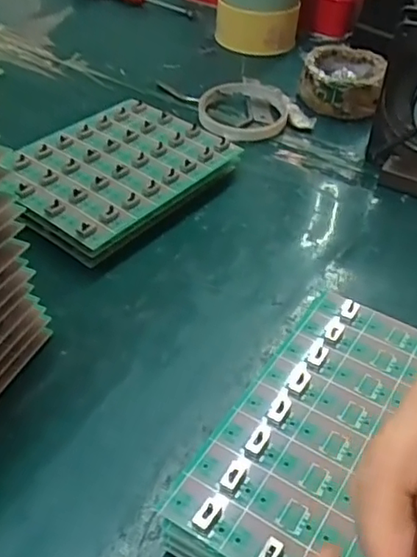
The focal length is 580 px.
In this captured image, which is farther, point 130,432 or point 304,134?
point 304,134

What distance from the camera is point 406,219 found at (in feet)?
1.49

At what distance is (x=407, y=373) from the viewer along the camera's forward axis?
0.994ft

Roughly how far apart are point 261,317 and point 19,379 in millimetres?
150

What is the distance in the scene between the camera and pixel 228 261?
41.1 centimetres

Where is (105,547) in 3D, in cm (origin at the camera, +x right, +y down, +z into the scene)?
(-4.7, 12.2, 26.2)

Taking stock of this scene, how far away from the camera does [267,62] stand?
2.190ft

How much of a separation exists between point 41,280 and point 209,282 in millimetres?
109

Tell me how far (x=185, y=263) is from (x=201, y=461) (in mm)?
173

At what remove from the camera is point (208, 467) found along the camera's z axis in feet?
0.86

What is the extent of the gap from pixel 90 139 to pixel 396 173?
0.815ft

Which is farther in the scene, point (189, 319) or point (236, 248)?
point (236, 248)

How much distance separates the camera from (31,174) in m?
0.43

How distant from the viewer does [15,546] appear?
0.26 meters

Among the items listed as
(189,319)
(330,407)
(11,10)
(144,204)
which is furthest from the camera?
(11,10)

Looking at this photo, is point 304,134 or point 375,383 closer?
point 375,383

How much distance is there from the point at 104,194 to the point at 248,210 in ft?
0.36

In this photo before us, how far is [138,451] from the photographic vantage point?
0.30 metres

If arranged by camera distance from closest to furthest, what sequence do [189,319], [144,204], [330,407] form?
[330,407]
[189,319]
[144,204]

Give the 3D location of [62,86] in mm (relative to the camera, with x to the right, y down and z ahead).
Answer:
(-144, -189, 592)

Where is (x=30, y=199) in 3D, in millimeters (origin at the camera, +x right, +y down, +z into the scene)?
(-122, -54, 410)

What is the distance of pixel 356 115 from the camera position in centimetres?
56.1

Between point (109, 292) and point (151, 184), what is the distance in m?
0.09
